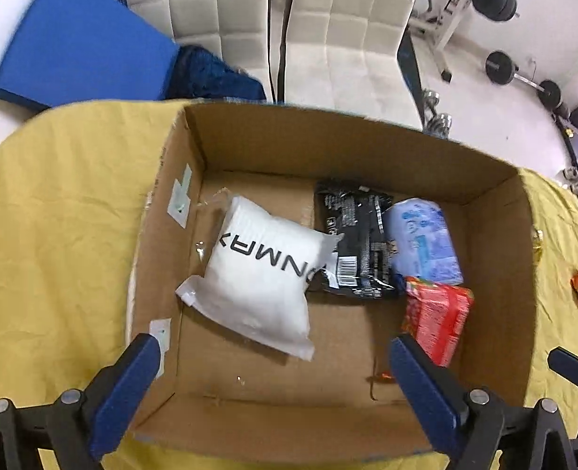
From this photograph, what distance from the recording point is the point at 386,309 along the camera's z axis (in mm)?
286

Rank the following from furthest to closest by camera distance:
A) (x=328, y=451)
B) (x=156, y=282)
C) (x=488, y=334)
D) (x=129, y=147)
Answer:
(x=129, y=147), (x=488, y=334), (x=156, y=282), (x=328, y=451)

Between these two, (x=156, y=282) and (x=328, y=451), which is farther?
(x=156, y=282)

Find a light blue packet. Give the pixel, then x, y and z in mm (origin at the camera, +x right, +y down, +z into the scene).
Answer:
(423,241), at (135, 5, 268)

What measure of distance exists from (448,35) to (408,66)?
676mm

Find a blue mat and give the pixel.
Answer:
(78, 55)

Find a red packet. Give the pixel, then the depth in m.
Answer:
(435, 320), 0.233 m

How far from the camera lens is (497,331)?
234 mm

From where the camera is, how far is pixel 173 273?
23.3 cm

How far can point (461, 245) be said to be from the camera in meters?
0.309

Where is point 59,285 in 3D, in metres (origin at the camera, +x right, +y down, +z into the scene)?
(-0.254, 0.053, 0.242)

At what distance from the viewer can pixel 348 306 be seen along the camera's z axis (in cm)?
28.3

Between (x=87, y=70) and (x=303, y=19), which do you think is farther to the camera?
(x=303, y=19)

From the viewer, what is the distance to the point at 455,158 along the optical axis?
237mm

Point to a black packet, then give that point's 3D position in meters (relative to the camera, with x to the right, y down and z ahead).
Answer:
[358, 238], at (0.068, 0.003, 0.276)

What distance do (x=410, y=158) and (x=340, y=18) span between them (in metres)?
0.782

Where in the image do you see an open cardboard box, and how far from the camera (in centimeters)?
(501, 261), 24.8 centimeters

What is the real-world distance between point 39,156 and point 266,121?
1.054ft

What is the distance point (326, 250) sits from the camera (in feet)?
0.804

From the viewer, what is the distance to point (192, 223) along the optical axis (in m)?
0.272

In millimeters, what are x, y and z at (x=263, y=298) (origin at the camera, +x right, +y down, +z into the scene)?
(-19, 49, 219)

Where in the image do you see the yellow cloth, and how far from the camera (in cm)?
(45, 233), 25.1 cm

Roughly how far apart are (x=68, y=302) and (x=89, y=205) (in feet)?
0.373
